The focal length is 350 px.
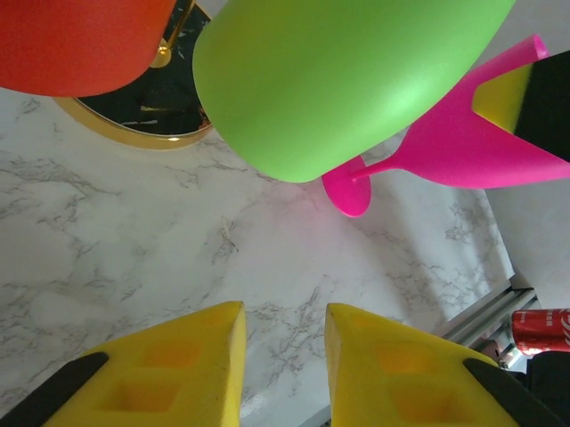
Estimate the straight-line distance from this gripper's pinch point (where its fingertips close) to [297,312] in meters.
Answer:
0.22

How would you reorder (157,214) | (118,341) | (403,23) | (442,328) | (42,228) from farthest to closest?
(442,328) > (157,214) > (42,228) > (403,23) > (118,341)

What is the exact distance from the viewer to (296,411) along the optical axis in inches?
11.12

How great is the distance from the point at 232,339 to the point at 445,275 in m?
0.46

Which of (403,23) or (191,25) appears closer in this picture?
(403,23)

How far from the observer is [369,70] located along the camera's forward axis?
0.10m

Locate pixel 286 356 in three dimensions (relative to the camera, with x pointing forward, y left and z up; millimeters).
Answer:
(291, -2, -121)

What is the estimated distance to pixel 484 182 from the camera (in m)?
0.24

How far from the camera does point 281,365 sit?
0.29m

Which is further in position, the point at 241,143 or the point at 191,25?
the point at 191,25

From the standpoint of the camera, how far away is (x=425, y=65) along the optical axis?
3.97 inches

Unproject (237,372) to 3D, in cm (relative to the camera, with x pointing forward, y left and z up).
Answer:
(8.4, 1.1, -3.9)

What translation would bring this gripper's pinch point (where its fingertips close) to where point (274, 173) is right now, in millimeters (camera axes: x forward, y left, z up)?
(51, 5, 46)

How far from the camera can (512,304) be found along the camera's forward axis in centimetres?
56.7

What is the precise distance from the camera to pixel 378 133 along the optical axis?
126mm

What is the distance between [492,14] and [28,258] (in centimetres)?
25.2

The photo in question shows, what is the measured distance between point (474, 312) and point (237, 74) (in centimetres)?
50.8

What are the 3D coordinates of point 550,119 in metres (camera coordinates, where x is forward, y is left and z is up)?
(0.171, -0.132, 0.046)

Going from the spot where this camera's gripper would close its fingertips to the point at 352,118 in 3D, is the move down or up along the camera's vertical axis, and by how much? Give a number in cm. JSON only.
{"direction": "up", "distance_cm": 6.1}

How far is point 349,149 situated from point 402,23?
4.9 cm

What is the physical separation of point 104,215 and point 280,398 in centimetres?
19.4

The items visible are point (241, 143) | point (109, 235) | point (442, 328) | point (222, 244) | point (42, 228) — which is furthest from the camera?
point (442, 328)

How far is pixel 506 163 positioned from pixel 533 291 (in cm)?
54.3

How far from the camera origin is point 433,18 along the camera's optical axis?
91 millimetres

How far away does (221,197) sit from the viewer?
0.970ft

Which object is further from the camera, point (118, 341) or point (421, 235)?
point (421, 235)

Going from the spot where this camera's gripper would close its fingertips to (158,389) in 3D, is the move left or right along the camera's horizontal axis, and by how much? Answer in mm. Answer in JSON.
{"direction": "left", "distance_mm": 22}
